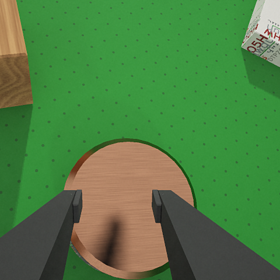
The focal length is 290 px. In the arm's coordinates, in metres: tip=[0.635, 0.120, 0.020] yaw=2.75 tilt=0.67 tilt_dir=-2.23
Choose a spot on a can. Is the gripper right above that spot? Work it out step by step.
Can: pixel (124, 206)
Where the gripper would land if lowered vertically: (102, 210)
Offset right in the image ≈ 0.014 m
Offset up in the image ≈ 0.001 m
Image right, in the arm's axes = (cos(yaw), sin(yaw)) = (cos(2.75), sin(2.75)) = (-0.924, 0.382)
Image up, in the arm's axes = (-sin(yaw), cos(yaw)) = (-0.382, -0.924)
Move = offset right × image right + offset up × image up = 0.014 × (-0.924, 0.382) + 0.001 × (-0.382, -0.924) = (-0.013, 0.004) m
Goal = tip + move = (0.635, 0.120) + (-0.013, 0.004) = (0.622, 0.124) m
Distance to move = √((-0.013)² + 0.004²) = 0.014 m
Lined up (within 0.02 m)? 0.014 < 0.02, so yes
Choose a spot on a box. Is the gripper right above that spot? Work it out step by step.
Box: pixel (275, 33)
Where the gripper would land if lowered vertically: (102, 210)
Offset right in the image ≈ 0.161 m
Offset up in the image ≈ 0.163 m
Image right, in the arm's axes = (cos(yaw), sin(yaw)) = (cos(2.75), sin(2.75)) = (-0.924, 0.382)
Image up, in the arm's axes = (-sin(yaw), cos(yaw)) = (-0.382, -0.924)
Move = offset right × image right + offset up × image up = 0.161 × (-0.924, 0.382) + 0.163 × (-0.382, -0.924) = (-0.211, -0.089) m
Goal = tip + move = (0.635, 0.120) + (-0.211, -0.089) = (0.424, 0.031) m
Distance to move = √((-0.211)² + (-0.089)²) = 0.229 m
Lined up (within 0.02 m)? 0.229 ≥ 0.02, so no
